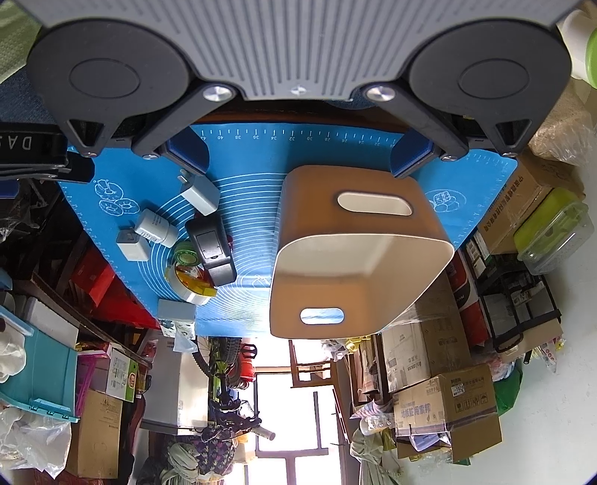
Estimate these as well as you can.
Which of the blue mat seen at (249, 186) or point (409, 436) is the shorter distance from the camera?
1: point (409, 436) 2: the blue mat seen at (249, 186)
2
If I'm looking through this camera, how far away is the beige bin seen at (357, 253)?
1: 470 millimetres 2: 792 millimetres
1
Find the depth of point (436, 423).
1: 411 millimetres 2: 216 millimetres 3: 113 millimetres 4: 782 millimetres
4
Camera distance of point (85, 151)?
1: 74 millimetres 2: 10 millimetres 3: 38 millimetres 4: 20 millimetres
1
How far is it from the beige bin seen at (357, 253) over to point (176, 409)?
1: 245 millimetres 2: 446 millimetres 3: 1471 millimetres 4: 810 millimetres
3
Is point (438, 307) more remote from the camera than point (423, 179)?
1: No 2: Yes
2
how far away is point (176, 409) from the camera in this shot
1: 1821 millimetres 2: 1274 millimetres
2
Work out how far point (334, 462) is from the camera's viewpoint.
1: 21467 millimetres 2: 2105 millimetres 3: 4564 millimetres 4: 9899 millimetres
2
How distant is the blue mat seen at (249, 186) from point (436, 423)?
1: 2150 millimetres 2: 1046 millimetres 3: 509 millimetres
2
